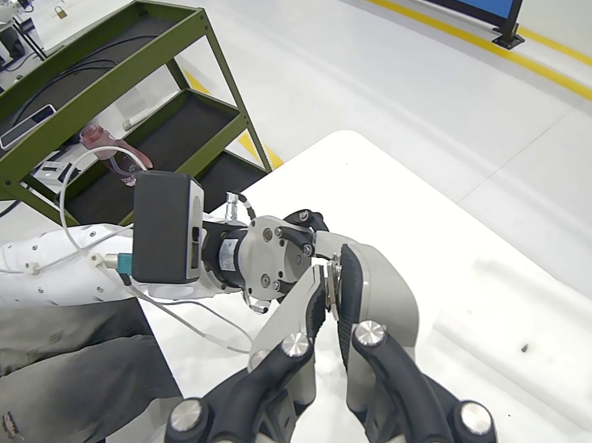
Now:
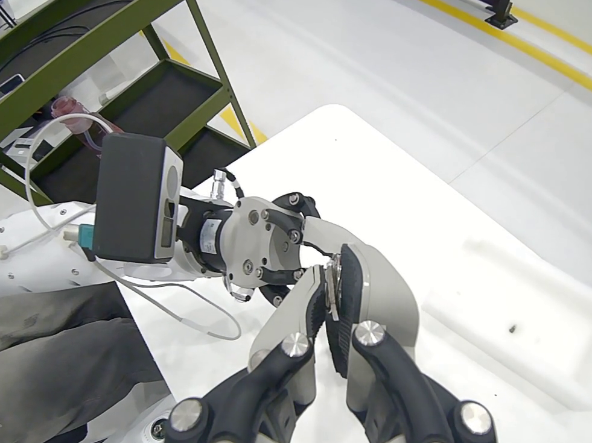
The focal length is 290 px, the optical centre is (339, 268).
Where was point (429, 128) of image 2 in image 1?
[439, 146]
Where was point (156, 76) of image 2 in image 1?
[177, 104]
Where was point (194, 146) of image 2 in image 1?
[212, 169]
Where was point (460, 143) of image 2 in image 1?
[470, 161]
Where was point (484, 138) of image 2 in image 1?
[494, 155]
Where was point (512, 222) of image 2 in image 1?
[525, 238]
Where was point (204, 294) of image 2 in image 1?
[219, 311]
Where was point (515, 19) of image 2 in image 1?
[521, 39]
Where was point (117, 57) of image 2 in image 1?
[141, 87]
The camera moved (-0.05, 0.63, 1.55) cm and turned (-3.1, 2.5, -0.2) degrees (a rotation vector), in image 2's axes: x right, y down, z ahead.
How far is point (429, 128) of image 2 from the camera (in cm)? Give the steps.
Same point in image 1: (439, 146)
Lens distortion: small
Without the rotation = (439, 146) rotated by (3.1, -2.5, 0.2) degrees = (428, 129)
Disparity in x = 428 - 429 = -1 px, too small to triangulate
Depth by eye ≈ 144.2 cm
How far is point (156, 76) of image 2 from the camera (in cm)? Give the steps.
Same point in image 1: (177, 104)
Lens distortion: too large to triangulate
Depth by eye ≈ 103.6 cm
